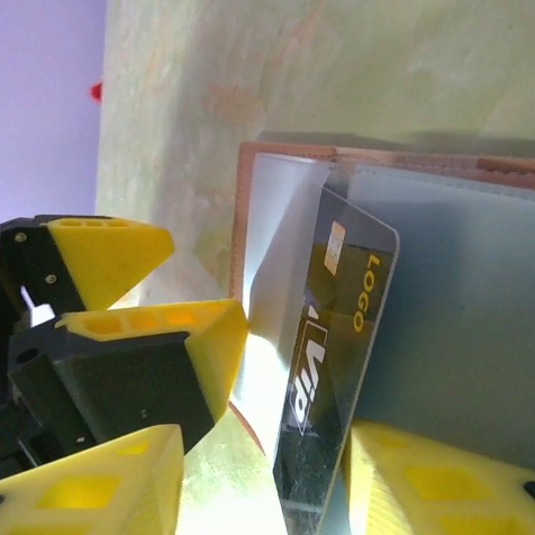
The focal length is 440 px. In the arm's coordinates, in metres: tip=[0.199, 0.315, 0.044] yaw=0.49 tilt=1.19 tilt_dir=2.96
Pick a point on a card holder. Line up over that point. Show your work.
Card holder: pixel (475, 259)
Going straight down, the gripper lands at: (323, 434)
Error right in the image ≈ 0.034 m
Error up in the image ≈ 0.035 m
Image right, in the arm's axes = (cos(yaw), sin(yaw)) = (cos(0.49), sin(0.49)) = (0.882, 0.471)
Image up, in the arm's axes = (-sin(yaw), cos(yaw)) = (-0.471, 0.882)
Move = error right · image right + error up · image up = 0.034 · (0.882, 0.471) + 0.035 · (-0.471, 0.882) = (0.014, 0.047) m
Goal = tip + move = (0.199, 0.315) + (0.014, 0.047) = (0.213, 0.362) m
Distance to move = √(0.014² + 0.047²) = 0.049 m
Already lined up (within 0.02 m)? 0.049 ≥ 0.02, so no
